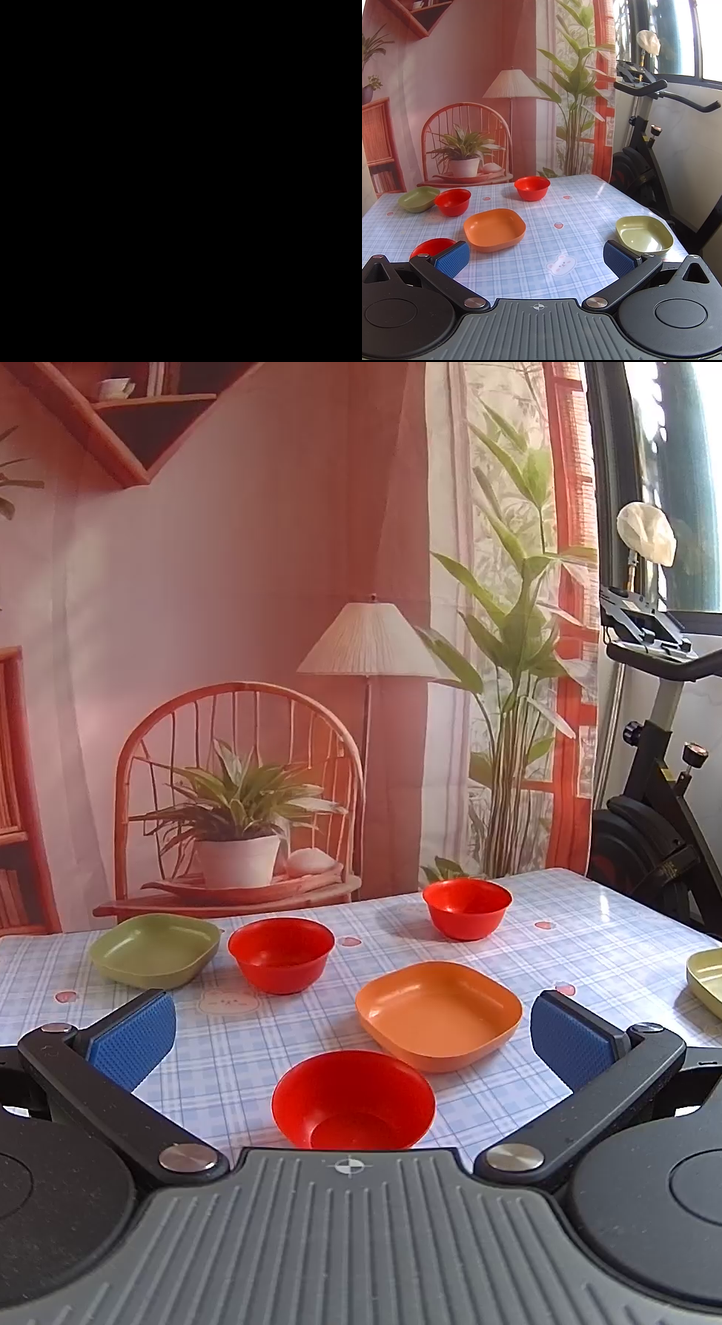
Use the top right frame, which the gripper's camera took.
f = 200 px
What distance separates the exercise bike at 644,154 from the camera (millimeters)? about 927 millimeters
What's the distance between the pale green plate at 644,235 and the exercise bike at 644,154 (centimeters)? about 56.0 centimeters
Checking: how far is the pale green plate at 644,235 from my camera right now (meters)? about 0.491 meters
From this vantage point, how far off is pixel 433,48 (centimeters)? about 64.9 centimeters
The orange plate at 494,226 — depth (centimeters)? about 52.9 centimeters
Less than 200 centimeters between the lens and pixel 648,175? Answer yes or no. yes
